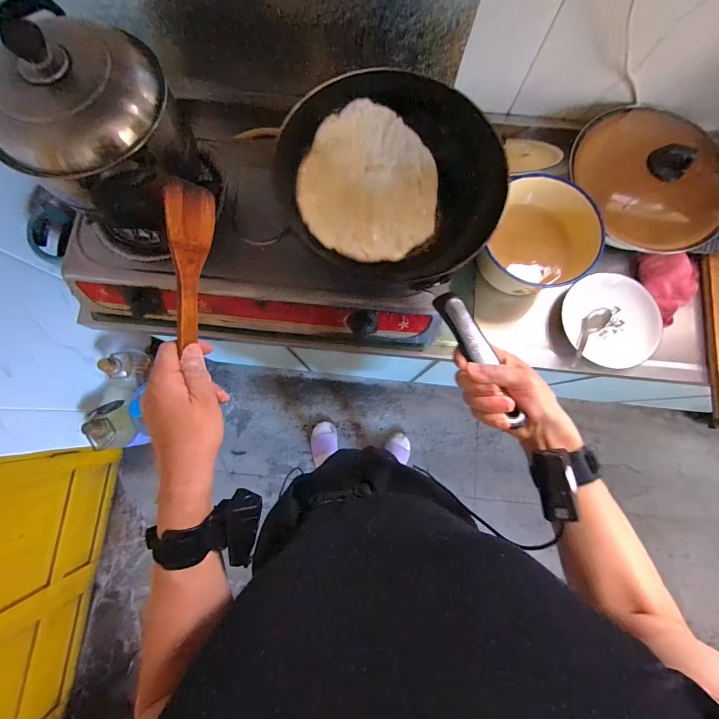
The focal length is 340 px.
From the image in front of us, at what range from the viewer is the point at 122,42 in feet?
1.42

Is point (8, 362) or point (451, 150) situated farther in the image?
point (8, 362)

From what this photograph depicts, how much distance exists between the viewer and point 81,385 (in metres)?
1.16

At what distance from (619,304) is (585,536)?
0.58m

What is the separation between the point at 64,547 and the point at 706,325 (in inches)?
77.96

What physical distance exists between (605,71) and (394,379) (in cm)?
107.4

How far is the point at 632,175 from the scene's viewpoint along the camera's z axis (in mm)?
752

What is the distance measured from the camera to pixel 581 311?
71.4 cm

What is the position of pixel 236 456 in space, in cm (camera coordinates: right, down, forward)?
(-52.9, 41.8, 146.4)

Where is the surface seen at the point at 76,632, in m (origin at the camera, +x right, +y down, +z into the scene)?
(-1.079, 1.040, 1.298)

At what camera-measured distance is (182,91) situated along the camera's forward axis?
0.68m

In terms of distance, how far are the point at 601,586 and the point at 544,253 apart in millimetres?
598

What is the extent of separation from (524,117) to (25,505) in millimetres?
1722

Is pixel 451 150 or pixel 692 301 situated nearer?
pixel 451 150

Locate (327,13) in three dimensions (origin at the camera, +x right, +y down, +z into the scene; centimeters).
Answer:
(-5.8, -61.8, 60.9)

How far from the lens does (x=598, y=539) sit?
0.35 m

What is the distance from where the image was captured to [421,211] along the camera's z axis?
0.55m

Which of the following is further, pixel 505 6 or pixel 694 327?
pixel 694 327

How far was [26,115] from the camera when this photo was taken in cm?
41.3

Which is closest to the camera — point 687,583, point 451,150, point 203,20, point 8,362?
point 451,150

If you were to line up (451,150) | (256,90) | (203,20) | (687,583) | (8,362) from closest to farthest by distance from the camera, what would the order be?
(451,150) < (203,20) < (256,90) < (8,362) < (687,583)

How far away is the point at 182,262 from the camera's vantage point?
1.059 feet

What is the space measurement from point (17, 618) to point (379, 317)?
1464mm
